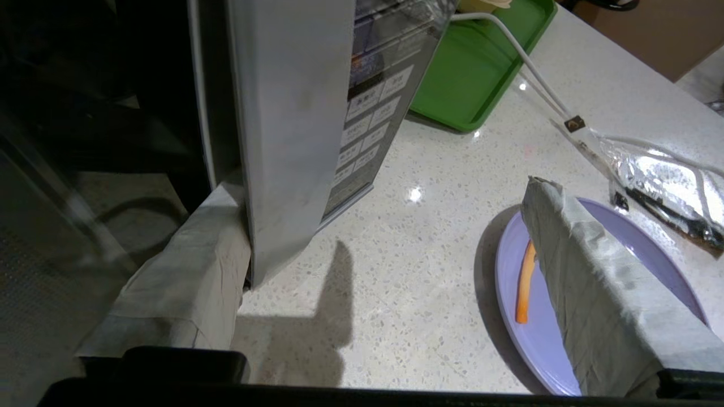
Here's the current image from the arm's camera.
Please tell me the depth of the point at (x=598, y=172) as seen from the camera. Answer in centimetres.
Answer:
40 cm or so.
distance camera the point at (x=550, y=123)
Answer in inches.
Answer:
16 in or so.
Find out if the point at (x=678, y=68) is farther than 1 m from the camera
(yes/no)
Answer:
yes
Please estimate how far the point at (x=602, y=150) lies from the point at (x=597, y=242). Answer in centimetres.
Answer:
The distance is about 41 cm.
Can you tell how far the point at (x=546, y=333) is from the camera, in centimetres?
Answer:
Roughly 29 cm from the viewpoint.
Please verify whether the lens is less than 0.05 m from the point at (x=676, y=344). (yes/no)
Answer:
no
